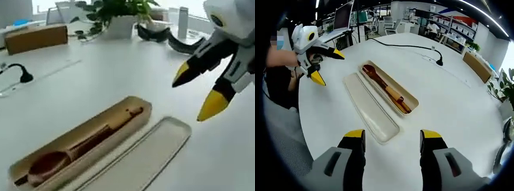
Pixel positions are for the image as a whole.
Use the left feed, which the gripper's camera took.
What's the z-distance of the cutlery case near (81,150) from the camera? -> about 21 cm
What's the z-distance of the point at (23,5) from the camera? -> about 378 cm
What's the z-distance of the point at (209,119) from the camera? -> about 32 cm
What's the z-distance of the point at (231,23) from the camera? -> about 19 cm
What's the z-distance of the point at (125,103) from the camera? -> about 31 cm
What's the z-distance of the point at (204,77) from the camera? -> about 52 cm
